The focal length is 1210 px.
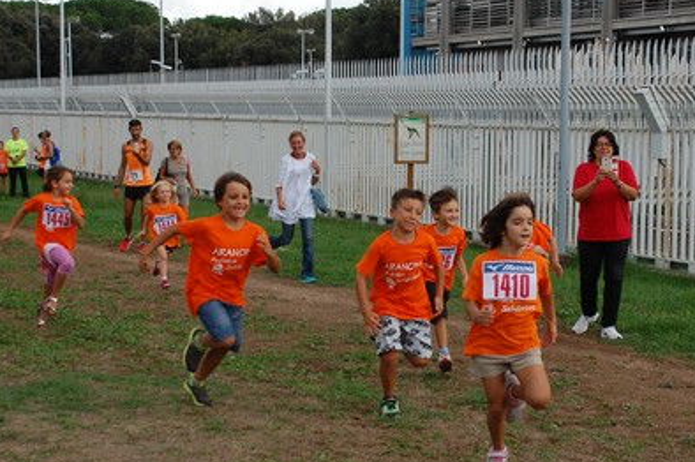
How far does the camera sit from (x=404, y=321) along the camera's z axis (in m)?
8.07

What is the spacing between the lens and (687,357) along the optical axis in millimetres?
10537

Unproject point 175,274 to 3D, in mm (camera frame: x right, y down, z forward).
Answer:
(-2223, 560, 15794)

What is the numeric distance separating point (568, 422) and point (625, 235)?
362 cm

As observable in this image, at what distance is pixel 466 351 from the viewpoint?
6.73m

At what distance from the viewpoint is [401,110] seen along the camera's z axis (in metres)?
22.1

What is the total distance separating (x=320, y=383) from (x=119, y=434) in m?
2.09

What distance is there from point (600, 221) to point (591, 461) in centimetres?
458

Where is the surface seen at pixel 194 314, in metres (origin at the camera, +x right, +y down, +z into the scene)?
(-1.04, 0.57, 8.33)

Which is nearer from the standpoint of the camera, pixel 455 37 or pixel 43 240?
pixel 43 240

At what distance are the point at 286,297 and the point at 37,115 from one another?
3011cm

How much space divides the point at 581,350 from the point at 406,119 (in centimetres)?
534

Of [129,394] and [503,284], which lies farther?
[129,394]

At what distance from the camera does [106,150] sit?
118 feet

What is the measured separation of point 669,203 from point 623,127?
4.52 feet

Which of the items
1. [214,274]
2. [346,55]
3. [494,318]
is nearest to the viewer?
[494,318]

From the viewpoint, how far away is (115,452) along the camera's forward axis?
6.92 m

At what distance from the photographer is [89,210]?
84.2ft

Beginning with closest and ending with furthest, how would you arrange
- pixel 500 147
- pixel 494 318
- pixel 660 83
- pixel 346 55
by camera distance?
pixel 494 318 → pixel 660 83 → pixel 500 147 → pixel 346 55

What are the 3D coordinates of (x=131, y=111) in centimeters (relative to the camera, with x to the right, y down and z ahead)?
(-605, -334, 3435)

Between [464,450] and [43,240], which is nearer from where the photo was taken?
[464,450]

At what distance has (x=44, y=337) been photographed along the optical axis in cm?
1085

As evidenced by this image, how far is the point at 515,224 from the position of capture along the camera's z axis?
6632 mm
